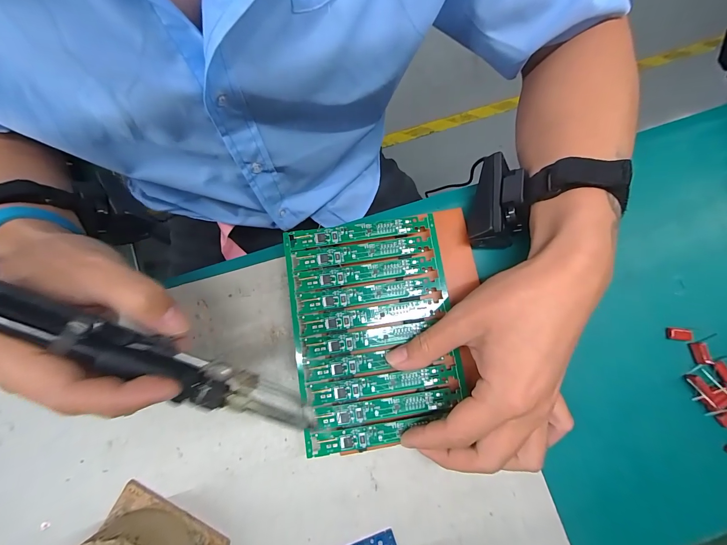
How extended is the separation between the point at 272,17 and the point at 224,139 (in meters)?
0.117

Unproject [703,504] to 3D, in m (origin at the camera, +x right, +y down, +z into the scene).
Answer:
(0.245, 0.167, 0.228)

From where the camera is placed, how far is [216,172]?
338 millimetres

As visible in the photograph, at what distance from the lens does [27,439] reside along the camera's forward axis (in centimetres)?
23.7

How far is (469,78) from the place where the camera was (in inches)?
35.91

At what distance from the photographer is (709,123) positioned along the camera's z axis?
299 millimetres

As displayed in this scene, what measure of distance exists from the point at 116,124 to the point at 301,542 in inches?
13.74

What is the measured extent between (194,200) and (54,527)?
333 millimetres

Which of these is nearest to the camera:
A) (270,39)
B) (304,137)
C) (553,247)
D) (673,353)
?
(553,247)

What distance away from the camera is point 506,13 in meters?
0.241

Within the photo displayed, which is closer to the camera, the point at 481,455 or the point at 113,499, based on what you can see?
the point at 481,455

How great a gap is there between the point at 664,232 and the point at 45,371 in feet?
1.428

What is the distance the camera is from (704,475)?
231 millimetres

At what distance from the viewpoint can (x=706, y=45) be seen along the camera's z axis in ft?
3.726

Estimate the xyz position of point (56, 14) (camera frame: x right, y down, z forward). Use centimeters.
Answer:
(-16.7, -14.0, 17.2)

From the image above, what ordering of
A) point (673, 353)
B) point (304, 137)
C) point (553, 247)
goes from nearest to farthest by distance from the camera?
point (553, 247), point (673, 353), point (304, 137)

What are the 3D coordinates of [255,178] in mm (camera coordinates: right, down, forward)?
(-119, -104, 350)

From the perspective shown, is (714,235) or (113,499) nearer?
(113,499)

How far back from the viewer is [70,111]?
9.37 inches

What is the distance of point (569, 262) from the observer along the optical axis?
7.27 inches

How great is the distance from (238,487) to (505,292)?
0.233 meters

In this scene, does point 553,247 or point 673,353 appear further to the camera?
point 673,353

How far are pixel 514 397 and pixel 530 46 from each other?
0.262 metres
